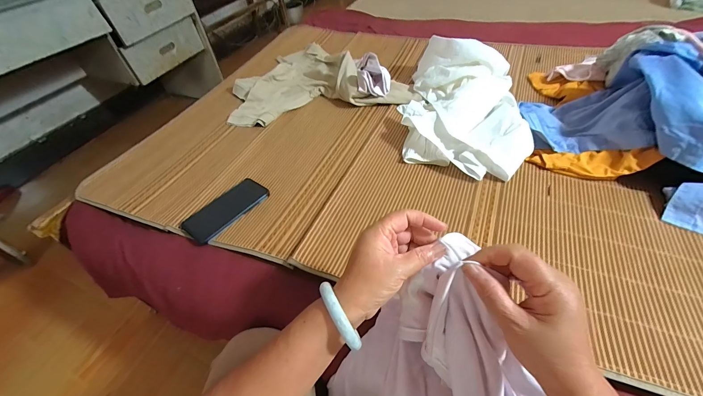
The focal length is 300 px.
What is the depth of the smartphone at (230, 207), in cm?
58.9
